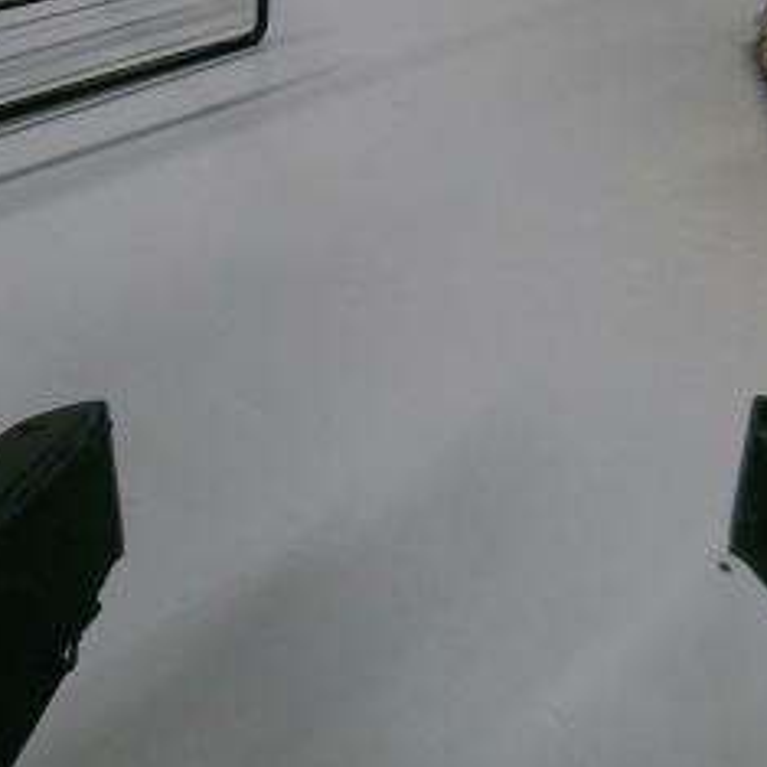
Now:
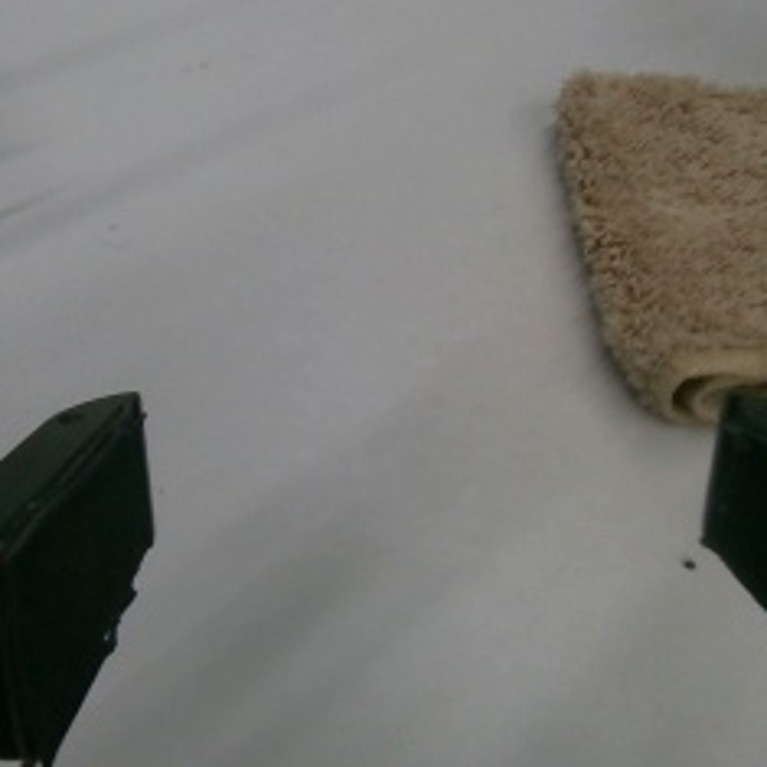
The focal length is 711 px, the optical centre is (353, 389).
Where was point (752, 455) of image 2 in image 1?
on the gripper
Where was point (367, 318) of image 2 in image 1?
[614, 165]
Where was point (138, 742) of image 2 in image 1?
[483, 430]
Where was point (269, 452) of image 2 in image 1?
[550, 249]
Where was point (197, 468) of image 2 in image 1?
[494, 256]
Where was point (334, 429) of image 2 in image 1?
[601, 238]
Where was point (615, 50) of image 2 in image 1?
out of view
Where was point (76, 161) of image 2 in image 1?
[354, 46]
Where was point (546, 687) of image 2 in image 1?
out of view
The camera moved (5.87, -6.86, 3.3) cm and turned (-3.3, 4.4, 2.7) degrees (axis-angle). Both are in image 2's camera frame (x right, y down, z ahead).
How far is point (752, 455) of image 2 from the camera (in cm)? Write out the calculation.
In image 1: it moves with the camera, so can't triangulate
Depth ≈ 8.5 cm
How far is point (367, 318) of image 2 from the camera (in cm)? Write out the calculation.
In image 1: (614, 165)
Lens distortion: small
Without the rotation = (614, 165) rotated by (3.3, -4.4, -2.7) degrees = (547, 114)
Disparity in y = 114 − 318 = -204 px
Pixels from centre = 114 − 389 = -275 px
Depth = (focal length × move down − pixels from centre × move ahead) ÷ disparity = (711 × (-6.86) − (-275) × 3.3) ÷ (-204) = (-4877.46 − (-907.5)) ÷ (-204) = -3969.96 ÷ (-204) = 19.5 cm
